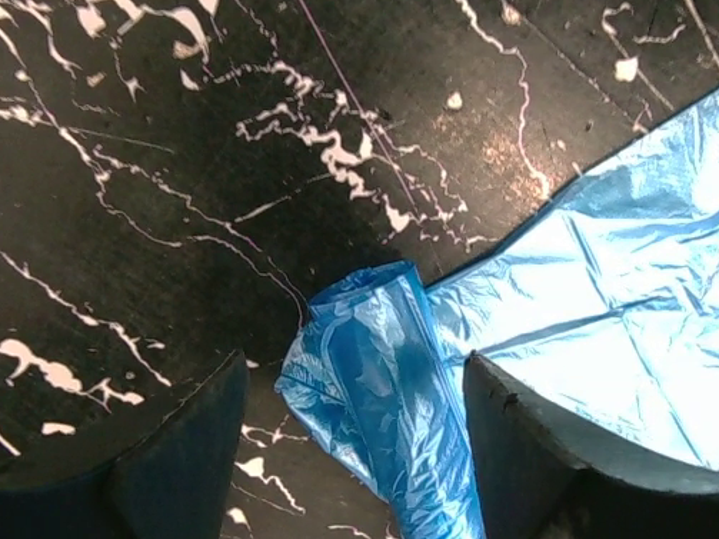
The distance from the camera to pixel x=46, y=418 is 18.5cm.
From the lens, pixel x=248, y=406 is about 18.4cm away.
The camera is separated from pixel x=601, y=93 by 16.0cm.
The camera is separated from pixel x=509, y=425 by 10.2cm.
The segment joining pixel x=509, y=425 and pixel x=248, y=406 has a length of 10.6cm.
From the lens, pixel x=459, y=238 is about 17.0cm away.
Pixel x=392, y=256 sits 17.1cm from the camera.
